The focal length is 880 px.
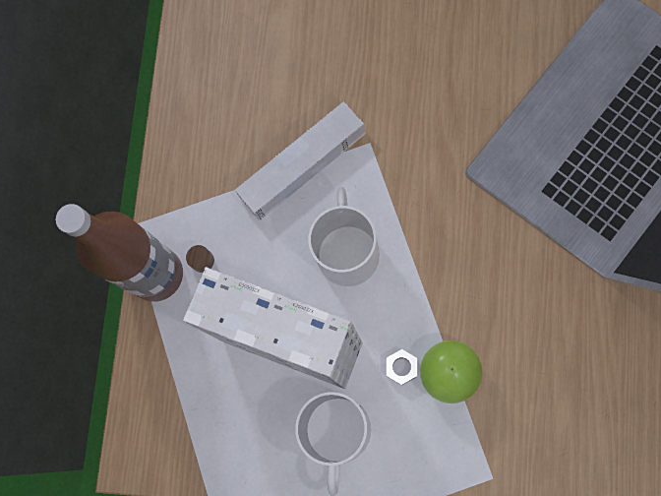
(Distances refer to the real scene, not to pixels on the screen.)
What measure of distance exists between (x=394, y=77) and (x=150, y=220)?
1.287ft

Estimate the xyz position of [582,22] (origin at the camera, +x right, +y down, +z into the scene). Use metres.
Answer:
(0.352, -0.316, 1.221)

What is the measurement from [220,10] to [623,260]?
2.168ft

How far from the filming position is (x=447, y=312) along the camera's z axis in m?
1.151

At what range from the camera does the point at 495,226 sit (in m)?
1.170

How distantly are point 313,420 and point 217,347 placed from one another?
0.159 m

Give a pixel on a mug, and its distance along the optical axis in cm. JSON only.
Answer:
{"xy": [344, 243], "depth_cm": 118.0}

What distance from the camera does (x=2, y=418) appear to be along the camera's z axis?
1.432 m

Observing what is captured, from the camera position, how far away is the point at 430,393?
108.5 cm

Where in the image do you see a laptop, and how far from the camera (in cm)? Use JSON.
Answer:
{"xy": [653, 157], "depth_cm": 115.7}

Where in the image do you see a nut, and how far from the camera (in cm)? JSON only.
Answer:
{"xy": [401, 355], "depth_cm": 112.4}

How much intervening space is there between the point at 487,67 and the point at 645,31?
0.221 m

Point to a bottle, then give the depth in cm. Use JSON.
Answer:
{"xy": [122, 252], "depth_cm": 99.2}

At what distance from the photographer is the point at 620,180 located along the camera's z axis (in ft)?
3.790

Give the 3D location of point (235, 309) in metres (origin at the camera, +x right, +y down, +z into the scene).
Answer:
(-0.103, 0.067, 0.961)

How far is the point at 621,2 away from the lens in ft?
3.968

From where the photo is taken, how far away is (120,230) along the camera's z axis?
3.241 ft

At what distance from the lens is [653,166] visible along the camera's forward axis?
115.4 cm
